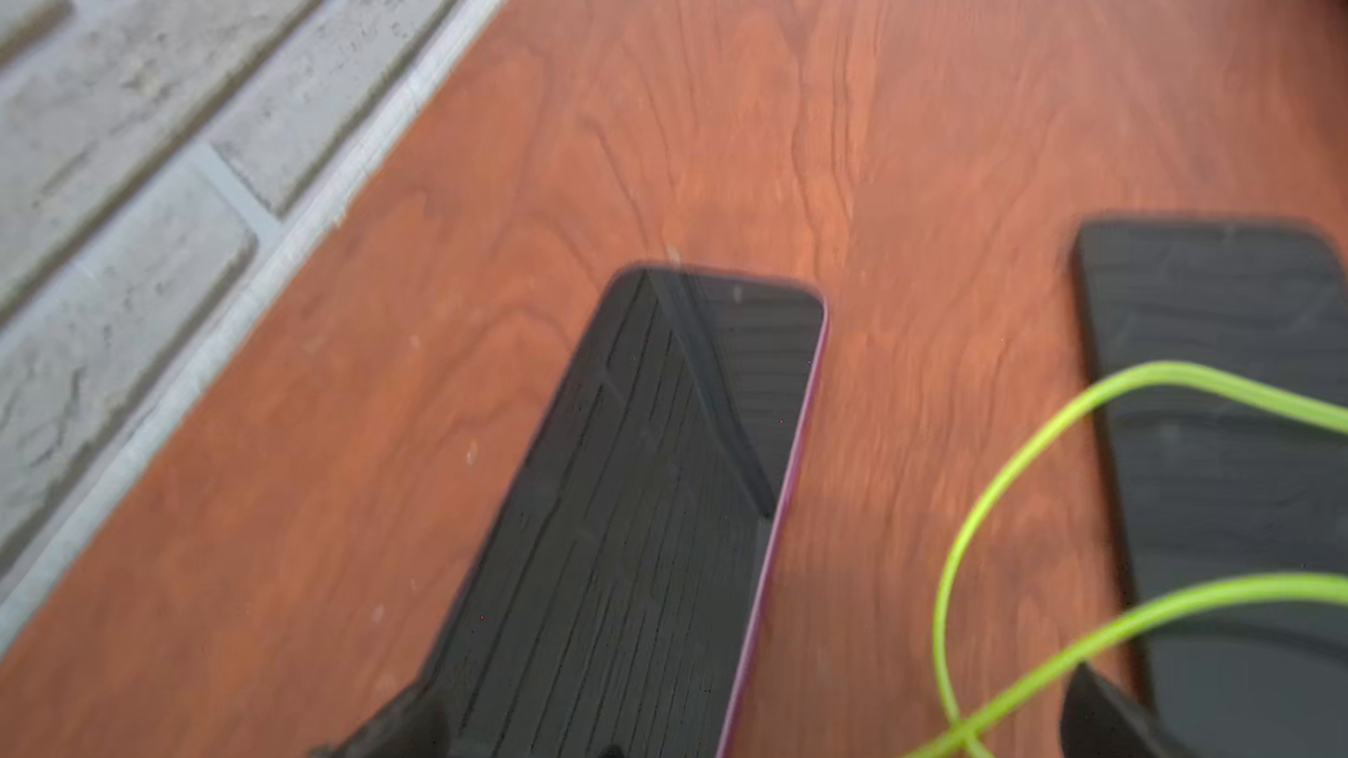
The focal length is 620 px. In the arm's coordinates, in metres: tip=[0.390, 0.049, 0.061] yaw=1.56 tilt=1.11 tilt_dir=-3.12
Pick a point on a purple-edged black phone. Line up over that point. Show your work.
Purple-edged black phone: pixel (653, 541)
Where the gripper would land: (775, 741)
Offset right in the picture ≈ -0.030 m
Offset up in the picture ≈ 0.042 m
Picture right, in the arm's axes = (cos(yaw), sin(yaw)) = (cos(1.56), sin(1.56)) = (0.011, 1.000)
Picture up, in the arm's axes = (-sin(yaw), cos(yaw)) = (-1.000, 0.011)
Move = offset right · picture right + offset up · picture up = -0.030 · (0.011, 1.000) + 0.042 · (-1.000, 0.011) = (-0.042, -0.030) m
Goal = tip + move = (0.390, 0.049) + (-0.042, -0.030) = (0.348, 0.019) m
Length of the move = √((-0.042)² + (-0.030)²) = 0.052 m
Lined up before moving (within 0.02 m)? 0.052 ≥ 0.02, so no
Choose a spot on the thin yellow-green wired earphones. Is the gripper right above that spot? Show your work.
Thin yellow-green wired earphones: pixel (1280, 587)
Where the gripper would land: (775, 741)
Offset right in the picture ≈ 0.115 m
Offset up in the picture ≈ 0.026 m
Picture right, in the arm's axes = (cos(yaw), sin(yaw)) = (cos(1.56), sin(1.56)) = (0.011, 1.000)
Picture up, in the arm's axes = (-sin(yaw), cos(yaw)) = (-1.000, 0.011)
Move = offset right · picture right + offset up · picture up = 0.115 · (0.011, 1.000) + 0.026 · (-1.000, 0.011) = (-0.025, 0.115) m
Goal = tip + move = (0.390, 0.049) + (-0.025, 0.115) = (0.365, 0.164) m
Length of the move = √((-0.025)² + 0.115²) = 0.118 m
Lined up (within 0.02 m)? 0.118 ≥ 0.02, so no
